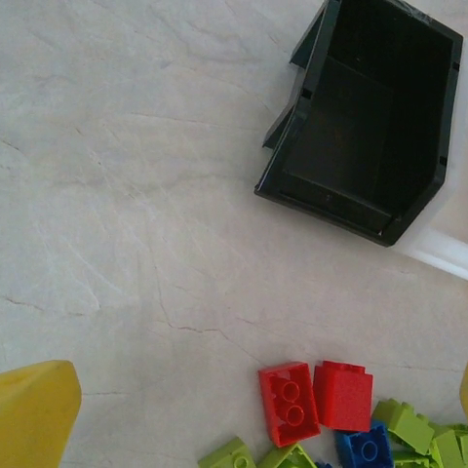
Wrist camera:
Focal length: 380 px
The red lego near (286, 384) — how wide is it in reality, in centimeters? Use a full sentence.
To fit around the red lego near (286, 384), the fingers should spread 3.4 centimeters.
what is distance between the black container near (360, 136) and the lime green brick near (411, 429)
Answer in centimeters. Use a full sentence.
The distance separating the black container near (360, 136) and the lime green brick near (411, 429) is roughly 24.5 centimeters.
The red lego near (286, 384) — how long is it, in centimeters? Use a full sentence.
The estimated length of the red lego near (286, 384) is 5.1 centimeters.
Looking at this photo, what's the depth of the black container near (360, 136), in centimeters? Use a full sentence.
The camera is separated from the black container near (360, 136) by 35.3 centimeters.
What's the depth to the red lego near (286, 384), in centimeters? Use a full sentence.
The camera sees the red lego near (286, 384) at a depth of 26.1 centimeters.
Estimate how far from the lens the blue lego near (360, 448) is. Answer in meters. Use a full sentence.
The blue lego near (360, 448) lies at roughly 0.270 meters from the camera.
